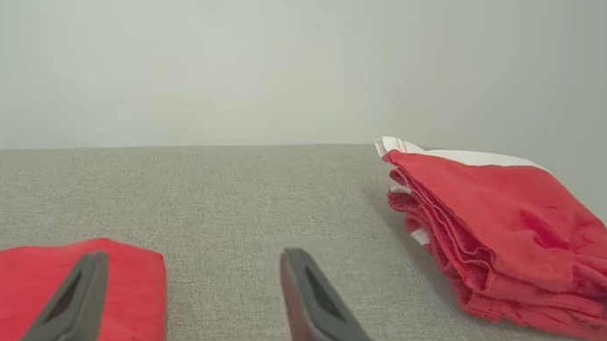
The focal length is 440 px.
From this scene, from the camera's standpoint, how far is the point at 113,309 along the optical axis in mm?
194

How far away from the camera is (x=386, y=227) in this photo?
0.35 metres

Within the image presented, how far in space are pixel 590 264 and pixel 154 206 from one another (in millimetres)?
302

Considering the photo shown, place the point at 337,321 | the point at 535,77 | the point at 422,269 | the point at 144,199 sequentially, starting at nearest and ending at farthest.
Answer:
the point at 337,321 < the point at 422,269 < the point at 144,199 < the point at 535,77

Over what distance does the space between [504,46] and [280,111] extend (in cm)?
31.6

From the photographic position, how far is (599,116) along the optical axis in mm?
791

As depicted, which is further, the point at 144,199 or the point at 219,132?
the point at 219,132

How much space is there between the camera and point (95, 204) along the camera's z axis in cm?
32.4

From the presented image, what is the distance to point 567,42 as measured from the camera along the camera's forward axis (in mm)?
723

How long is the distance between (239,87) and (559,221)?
0.42 meters

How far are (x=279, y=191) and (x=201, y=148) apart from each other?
0.426ft

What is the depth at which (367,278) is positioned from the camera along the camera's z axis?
0.949 feet

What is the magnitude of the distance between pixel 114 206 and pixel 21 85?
0.36 metres

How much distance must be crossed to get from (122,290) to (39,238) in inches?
4.36

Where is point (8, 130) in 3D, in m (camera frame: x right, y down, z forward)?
(-0.419, -0.065, 0.576)

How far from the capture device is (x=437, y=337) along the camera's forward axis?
25.4 cm

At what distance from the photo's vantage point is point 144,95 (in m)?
0.61

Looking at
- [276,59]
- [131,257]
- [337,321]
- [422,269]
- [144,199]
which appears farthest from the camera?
[276,59]

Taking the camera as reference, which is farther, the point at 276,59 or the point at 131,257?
the point at 276,59

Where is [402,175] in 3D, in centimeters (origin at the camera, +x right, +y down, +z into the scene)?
(6.7, 0.5, 33.3)

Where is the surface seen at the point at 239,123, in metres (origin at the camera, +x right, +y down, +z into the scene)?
(-0.094, -0.069, 0.657)

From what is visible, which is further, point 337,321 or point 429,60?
point 429,60

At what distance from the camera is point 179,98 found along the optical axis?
622 mm
